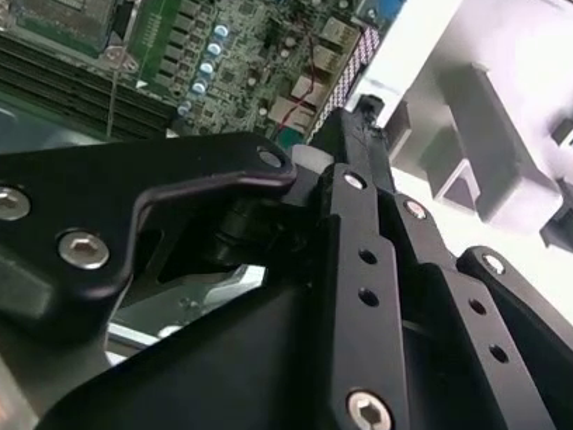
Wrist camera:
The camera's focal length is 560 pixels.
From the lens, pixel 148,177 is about 9.0 cm away.
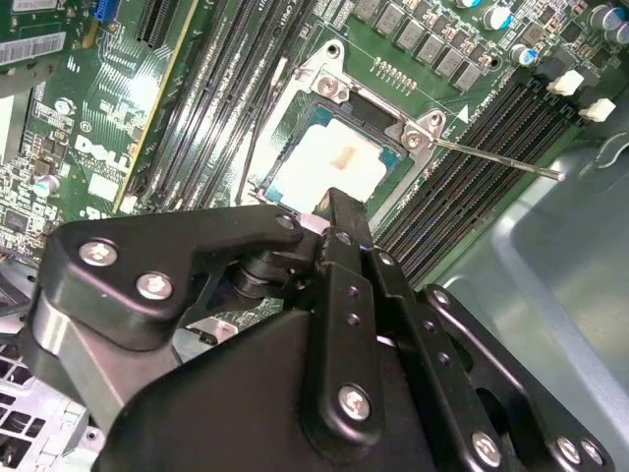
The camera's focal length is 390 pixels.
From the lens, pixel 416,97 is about 17.5 cm away.
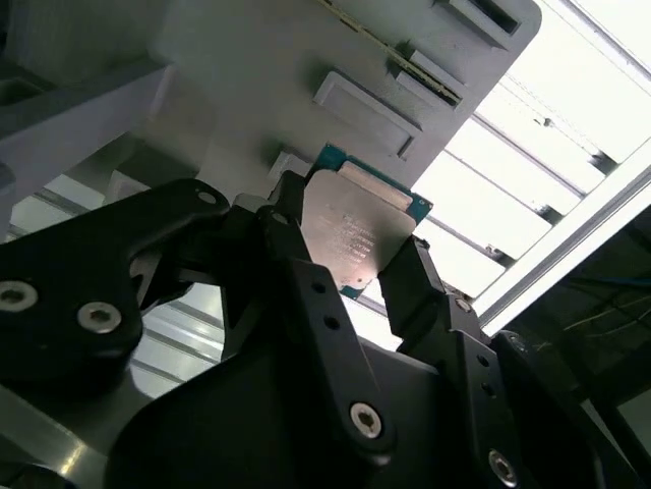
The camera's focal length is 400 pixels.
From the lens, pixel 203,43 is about 19.6 cm away.
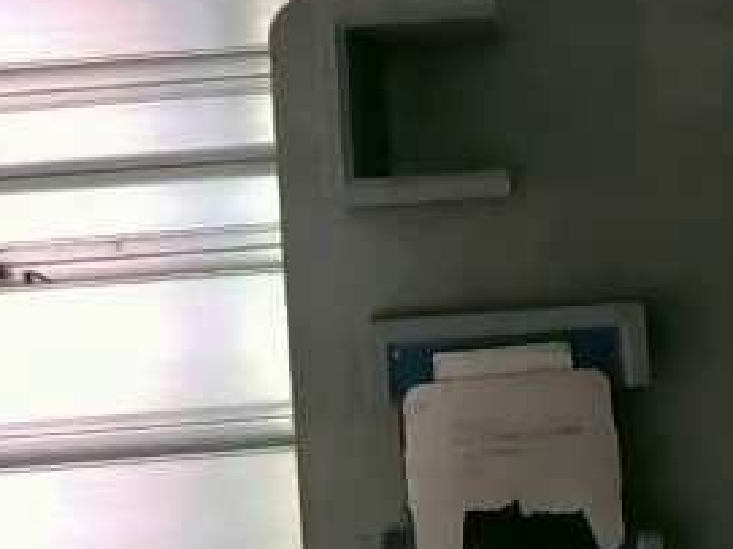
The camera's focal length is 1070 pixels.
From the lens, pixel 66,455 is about 25.0 cm away.
